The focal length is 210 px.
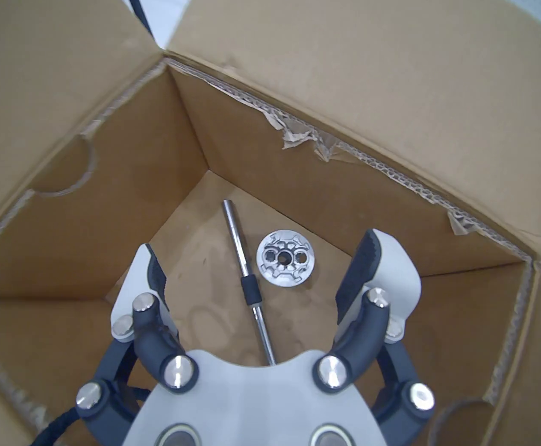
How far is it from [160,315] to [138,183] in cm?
16.7

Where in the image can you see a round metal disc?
(283, 264)

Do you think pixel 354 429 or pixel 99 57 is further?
pixel 99 57

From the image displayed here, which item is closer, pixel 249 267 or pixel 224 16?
pixel 224 16

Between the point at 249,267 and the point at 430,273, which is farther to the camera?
the point at 249,267

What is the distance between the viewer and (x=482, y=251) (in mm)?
127

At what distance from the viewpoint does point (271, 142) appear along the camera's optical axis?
16.2 centimetres

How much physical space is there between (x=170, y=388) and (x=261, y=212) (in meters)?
0.234

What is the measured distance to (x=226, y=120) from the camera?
0.558ft

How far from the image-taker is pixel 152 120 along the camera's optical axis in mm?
170

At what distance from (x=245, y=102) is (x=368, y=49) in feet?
0.274

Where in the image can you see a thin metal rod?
(238, 241)

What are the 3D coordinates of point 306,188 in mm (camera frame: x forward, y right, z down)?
(188, 32, -29)

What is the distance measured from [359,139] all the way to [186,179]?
212mm

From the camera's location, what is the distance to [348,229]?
20.6cm

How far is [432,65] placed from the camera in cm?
11.2

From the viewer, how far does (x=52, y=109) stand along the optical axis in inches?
4.68

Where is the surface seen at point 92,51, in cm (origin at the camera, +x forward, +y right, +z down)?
(12.3, -11.9, -11.5)

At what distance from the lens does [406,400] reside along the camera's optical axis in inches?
2.42
